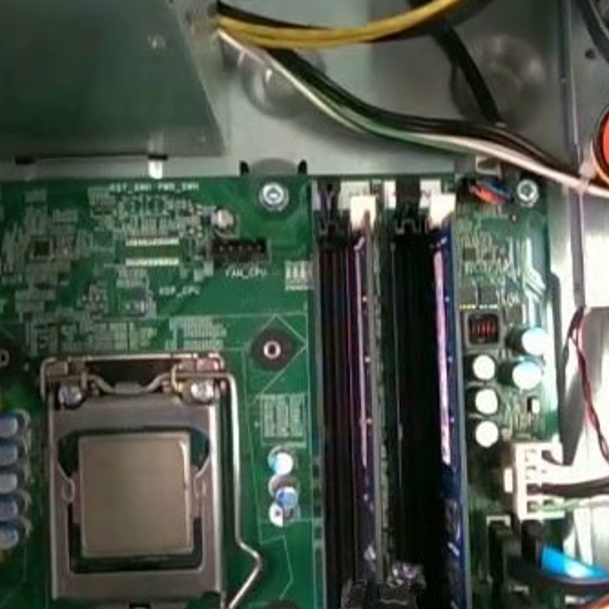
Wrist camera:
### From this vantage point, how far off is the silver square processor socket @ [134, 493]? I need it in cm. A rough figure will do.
19

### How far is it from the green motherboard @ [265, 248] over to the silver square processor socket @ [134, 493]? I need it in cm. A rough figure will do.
8

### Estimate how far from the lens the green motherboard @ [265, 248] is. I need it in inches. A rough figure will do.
8

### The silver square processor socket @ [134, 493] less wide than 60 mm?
yes

